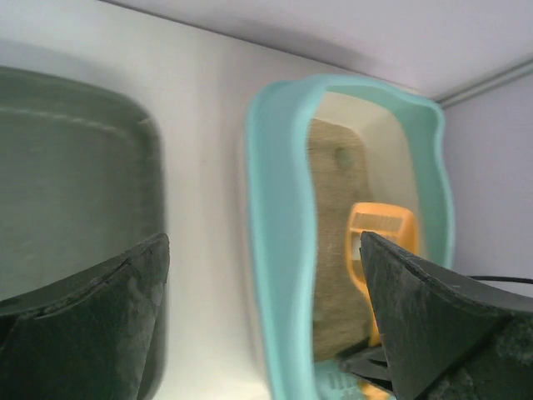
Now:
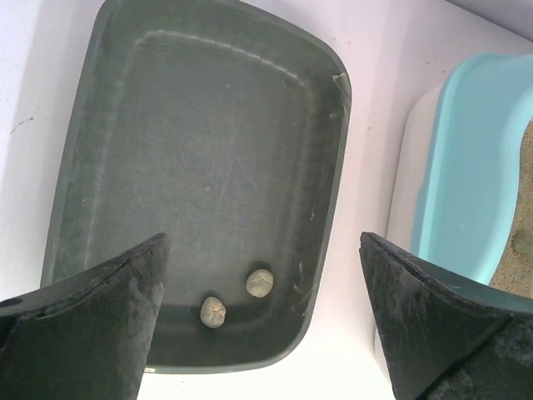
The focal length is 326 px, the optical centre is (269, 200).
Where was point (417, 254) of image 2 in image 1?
[256, 267]
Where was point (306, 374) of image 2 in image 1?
out of view
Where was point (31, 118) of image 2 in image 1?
out of view
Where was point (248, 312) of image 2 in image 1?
hidden
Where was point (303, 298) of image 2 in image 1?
[156, 341]
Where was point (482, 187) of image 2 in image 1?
[287, 193]
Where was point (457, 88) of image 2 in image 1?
[257, 114]
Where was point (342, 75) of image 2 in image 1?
[146, 120]
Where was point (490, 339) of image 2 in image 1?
on the gripper
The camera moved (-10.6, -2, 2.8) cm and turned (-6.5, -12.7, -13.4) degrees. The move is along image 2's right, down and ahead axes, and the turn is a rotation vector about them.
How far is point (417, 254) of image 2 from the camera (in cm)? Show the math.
Match in image 1: (256, 267)
Lens distortion: small
Without the rotation = (256, 267) rotated by (6.5, 12.7, 13.4) degrees = (317, 234)
Disparity in x = 317 − 417 = -100 px
Pixels from centre = 317 − 269 = 48 px
Depth = (focal length × move right − pixels from centre × move ahead) ÷ disparity = (326 × (-10.6) − 48 × 2.8) ÷ (-100) = (-3455.6 − 134.4) ÷ (-100) = -3590 ÷ (-100) = 35.9 cm
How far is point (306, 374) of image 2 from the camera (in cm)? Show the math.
Match in image 1: out of view, so can't triangulate
Depth by eye ≈ 41.5 cm
